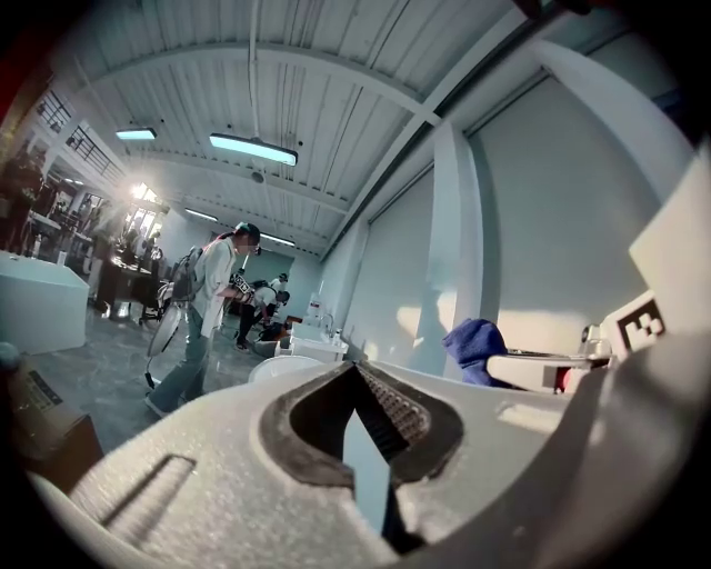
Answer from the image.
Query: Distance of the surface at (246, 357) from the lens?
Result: Roughly 2327 mm from the viewpoint.
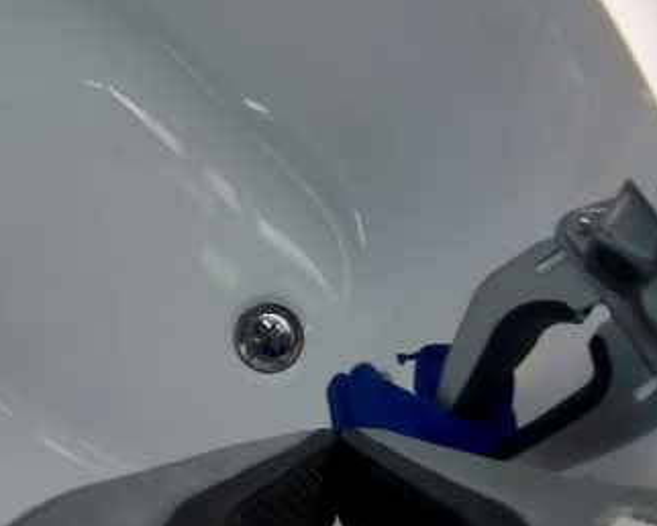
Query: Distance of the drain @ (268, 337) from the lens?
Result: Roughly 285 mm from the viewpoint.
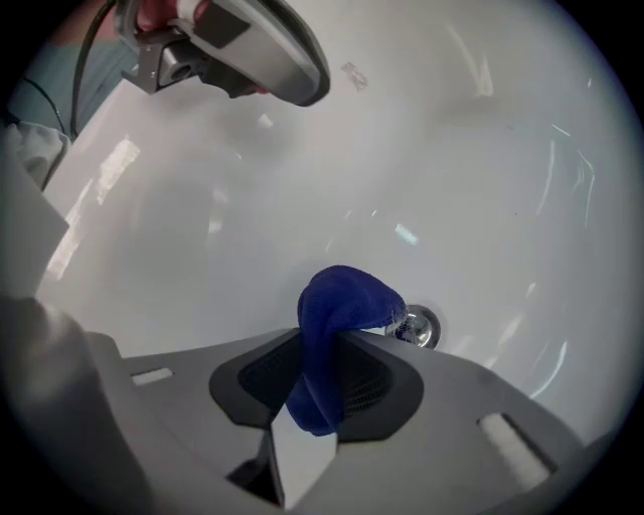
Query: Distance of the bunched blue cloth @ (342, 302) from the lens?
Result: Roughly 104 mm from the viewpoint.
